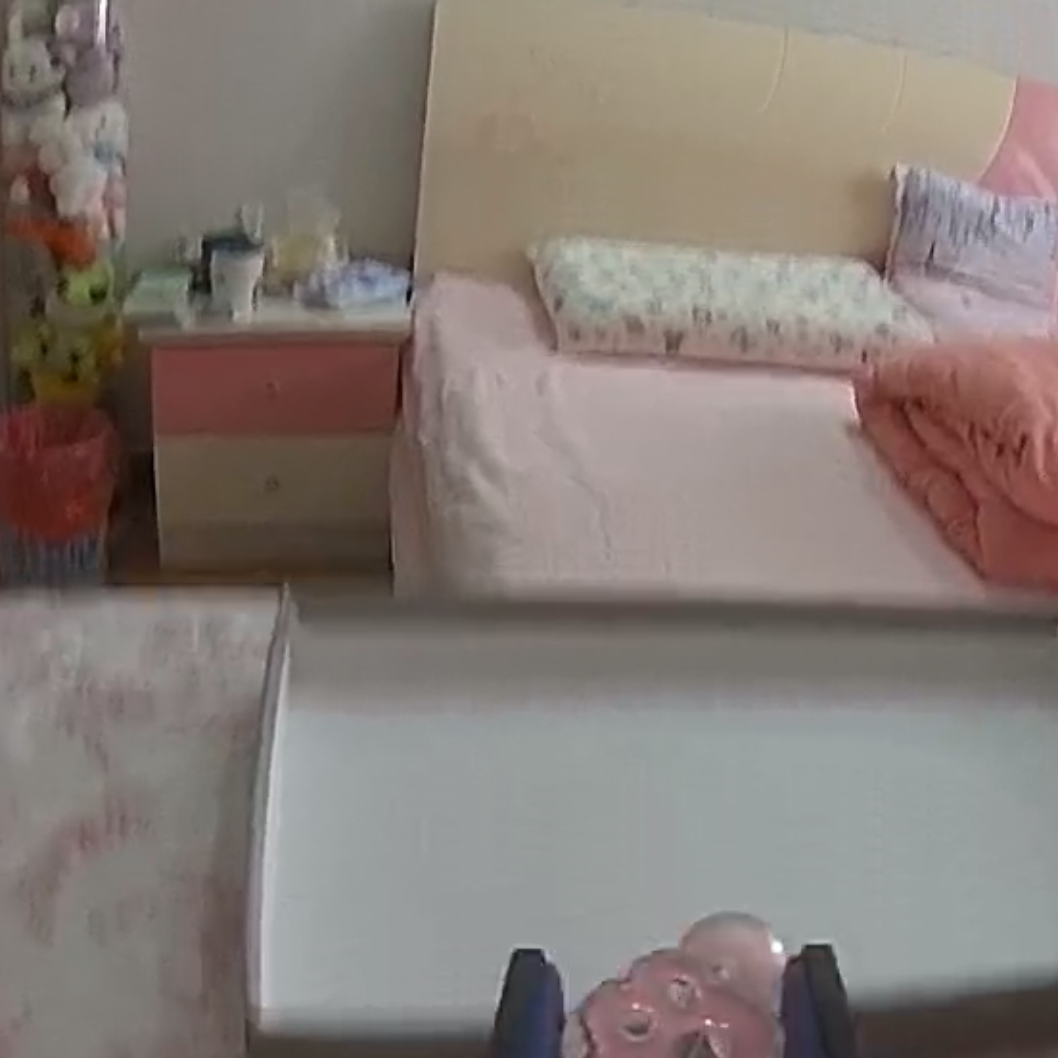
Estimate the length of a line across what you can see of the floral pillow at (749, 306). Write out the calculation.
Actual span ≈ 66.4 cm
Edge pixels: (538, 292), (923, 319)
Span in the image = sqrt((923 - 538)^2 + (319 - 292)^2) = 386 px
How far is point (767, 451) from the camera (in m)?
1.582
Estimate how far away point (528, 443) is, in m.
1.501
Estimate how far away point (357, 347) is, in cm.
185.9
